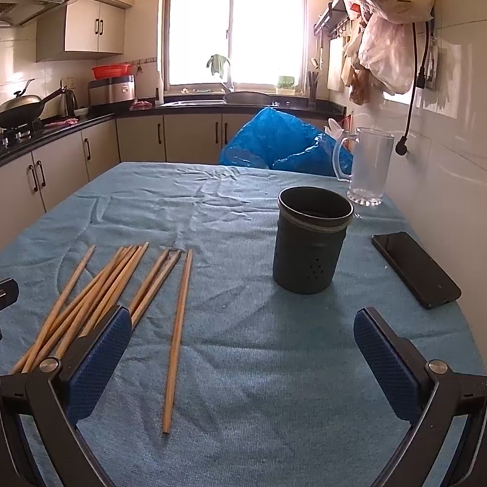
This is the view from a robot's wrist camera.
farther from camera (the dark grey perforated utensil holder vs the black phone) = black phone
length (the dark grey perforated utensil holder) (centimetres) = 12.4
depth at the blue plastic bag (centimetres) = 87.5
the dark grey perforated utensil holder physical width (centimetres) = 7.1
